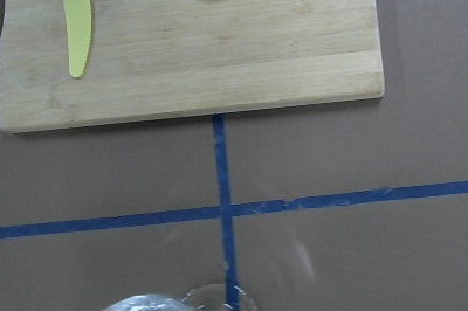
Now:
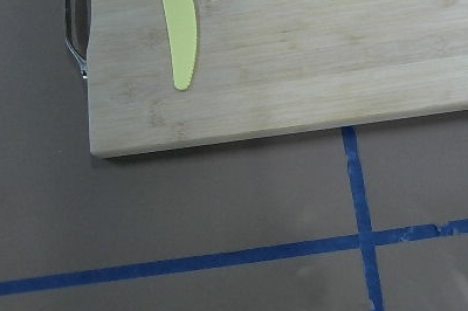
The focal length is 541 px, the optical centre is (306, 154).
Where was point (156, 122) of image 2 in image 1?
[53, 105]
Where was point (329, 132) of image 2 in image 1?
[200, 119]
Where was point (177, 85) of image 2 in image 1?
[72, 73]
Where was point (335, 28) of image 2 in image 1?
[208, 29]
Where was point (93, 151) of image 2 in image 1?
[0, 127]
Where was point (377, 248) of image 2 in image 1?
[234, 218]
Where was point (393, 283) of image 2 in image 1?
[244, 247]
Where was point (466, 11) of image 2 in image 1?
[319, 18]
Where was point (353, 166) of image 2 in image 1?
[220, 148]
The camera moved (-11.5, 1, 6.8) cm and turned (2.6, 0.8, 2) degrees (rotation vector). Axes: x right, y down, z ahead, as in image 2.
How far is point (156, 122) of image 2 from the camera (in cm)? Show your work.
Match in image 1: (53, 105)
Lens distortion: small
With the camera's turn undone = (53, 105) rotated by (-2.6, -0.8, -2) degrees = (43, 138)
Shift in x = 43 - 156 = -113 px
Pixels from centre = 43 - 306 = -263 px
Depth = (focal length * move right - pixels from centre * move ahead) / shift = (541 * (-11.5) - (-263) * 6.8) / (-113) = (-6221.5 - (-1788.4)) / (-113) = -4433.1 / (-113) = 39.2 cm
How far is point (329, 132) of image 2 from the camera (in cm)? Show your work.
Match in image 1: (200, 119)
Lens distortion: small
With the camera's turn undone = (200, 119) rotated by (-2.6, -0.8, -2) degrees = (192, 147)
Shift in x = 192 - 329 = -137 px
Pixels from centre = 192 - 306 = -114 px
Depth = (focal length * move right - pixels from centre * move ahead) / shift = (541 * (-11.5) - (-114) * 6.8) / (-137) = (-6221.5 - (-775.2)) / (-137) = -5446.3 / (-137) = 39.8 cm
